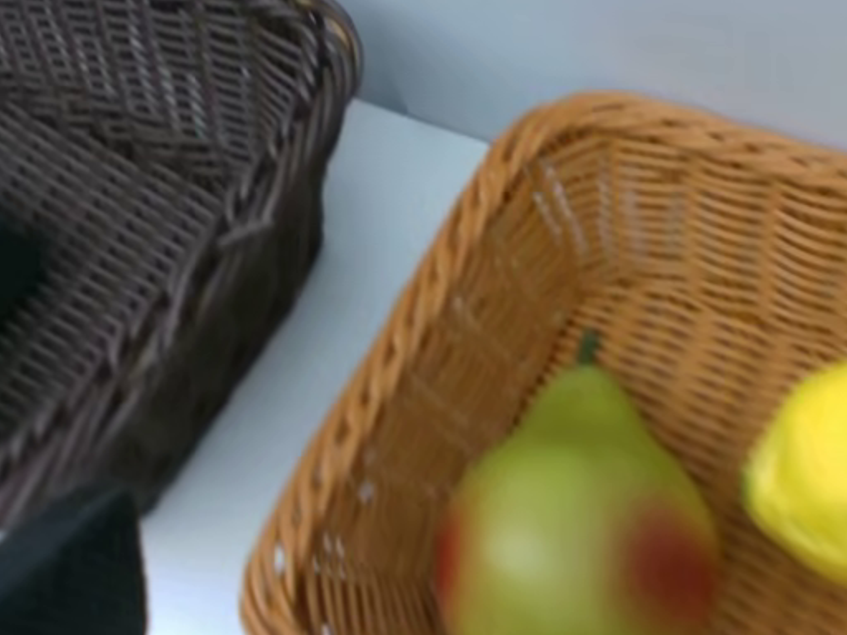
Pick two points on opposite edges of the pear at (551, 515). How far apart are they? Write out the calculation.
True size ≈ 6.5 cm
Endpoints: (447, 515), (710, 515)
Apparent size = 710 - 447 = 263 px
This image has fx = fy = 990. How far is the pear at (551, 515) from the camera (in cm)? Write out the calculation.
Distance = focal length · true size / apparent size = 990 · 6.5 / 263 = 24.5 cm
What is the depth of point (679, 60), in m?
0.286
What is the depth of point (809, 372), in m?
0.313
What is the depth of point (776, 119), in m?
0.290
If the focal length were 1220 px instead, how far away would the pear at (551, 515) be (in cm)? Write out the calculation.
Distance = focal length · true size / apparent size = 1220 · 6.5 / 263 = 30.2 cm
